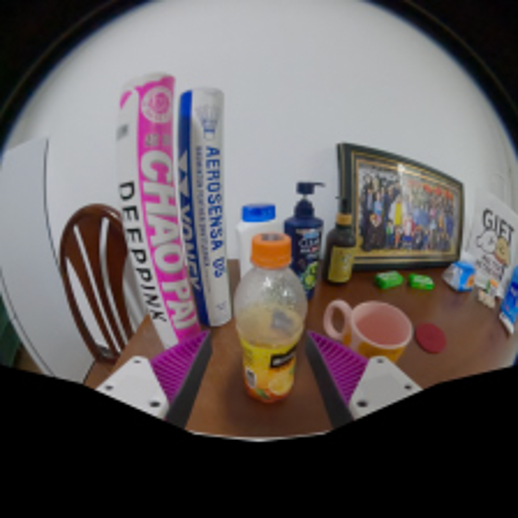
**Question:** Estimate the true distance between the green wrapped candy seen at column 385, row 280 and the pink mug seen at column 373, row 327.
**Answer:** about 236 millimetres

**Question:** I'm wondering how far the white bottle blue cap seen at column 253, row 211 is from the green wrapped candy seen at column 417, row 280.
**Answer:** about 478 millimetres

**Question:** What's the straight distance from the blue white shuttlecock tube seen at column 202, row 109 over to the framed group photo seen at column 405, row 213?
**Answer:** about 599 millimetres

